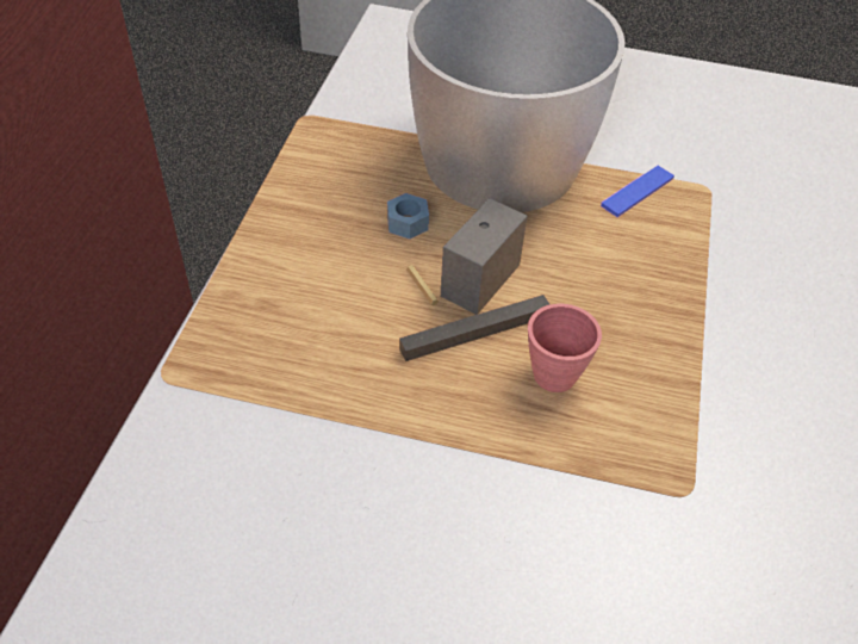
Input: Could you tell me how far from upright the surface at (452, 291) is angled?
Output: 0 degrees
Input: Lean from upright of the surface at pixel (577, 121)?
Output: 4 degrees
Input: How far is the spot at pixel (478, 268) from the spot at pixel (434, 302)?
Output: 2 in
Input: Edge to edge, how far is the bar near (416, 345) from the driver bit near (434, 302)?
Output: 1 in
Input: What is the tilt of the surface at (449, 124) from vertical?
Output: 5 degrees
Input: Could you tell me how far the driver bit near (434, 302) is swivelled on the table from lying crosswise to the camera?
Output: 62 degrees
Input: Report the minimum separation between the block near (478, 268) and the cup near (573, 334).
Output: 2 in
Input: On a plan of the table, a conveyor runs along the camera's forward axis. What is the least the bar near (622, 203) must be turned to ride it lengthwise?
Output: 46 degrees
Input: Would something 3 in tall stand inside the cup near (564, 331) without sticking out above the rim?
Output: nope
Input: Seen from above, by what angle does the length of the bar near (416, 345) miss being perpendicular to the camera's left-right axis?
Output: 65 degrees
